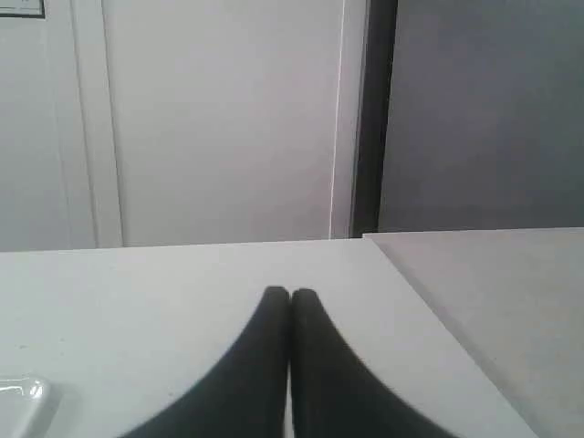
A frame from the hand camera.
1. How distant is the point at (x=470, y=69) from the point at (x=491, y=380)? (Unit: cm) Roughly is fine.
approximately 72 centimeters
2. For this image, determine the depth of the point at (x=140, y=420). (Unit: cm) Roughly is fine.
approximately 40 centimeters
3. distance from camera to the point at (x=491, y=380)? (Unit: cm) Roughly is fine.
approximately 44 centimeters
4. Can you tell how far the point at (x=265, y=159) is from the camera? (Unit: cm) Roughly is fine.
approximately 115 centimeters
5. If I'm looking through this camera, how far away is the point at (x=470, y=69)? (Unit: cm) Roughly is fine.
approximately 97 centimeters
